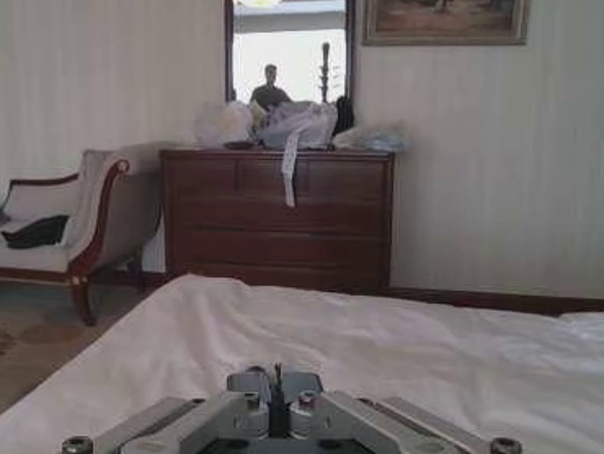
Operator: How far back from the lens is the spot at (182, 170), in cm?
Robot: It's about 325.7 centimetres away.
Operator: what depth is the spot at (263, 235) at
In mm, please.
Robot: Depth: 3246 millimetres.
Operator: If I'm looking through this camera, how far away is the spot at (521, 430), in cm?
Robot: I'd estimate 104.2 centimetres.
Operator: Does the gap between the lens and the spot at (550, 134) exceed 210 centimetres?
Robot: yes
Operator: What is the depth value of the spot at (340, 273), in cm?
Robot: It's about 322.4 centimetres away.
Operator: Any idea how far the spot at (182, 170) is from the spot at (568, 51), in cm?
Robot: 203.3 centimetres or so.
